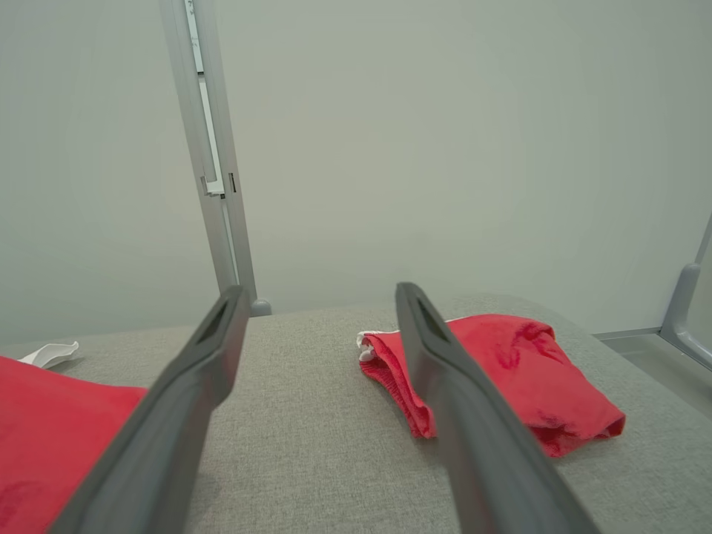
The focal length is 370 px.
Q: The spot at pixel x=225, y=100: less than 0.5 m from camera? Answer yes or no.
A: No
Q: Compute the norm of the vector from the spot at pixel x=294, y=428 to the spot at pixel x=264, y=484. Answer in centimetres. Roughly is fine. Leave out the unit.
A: 5
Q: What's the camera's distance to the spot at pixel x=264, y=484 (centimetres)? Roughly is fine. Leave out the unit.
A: 23
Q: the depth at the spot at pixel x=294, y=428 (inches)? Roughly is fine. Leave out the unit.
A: 11
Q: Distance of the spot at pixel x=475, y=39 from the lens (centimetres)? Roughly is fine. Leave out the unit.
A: 63
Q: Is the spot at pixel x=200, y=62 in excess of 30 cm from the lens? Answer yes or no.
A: Yes
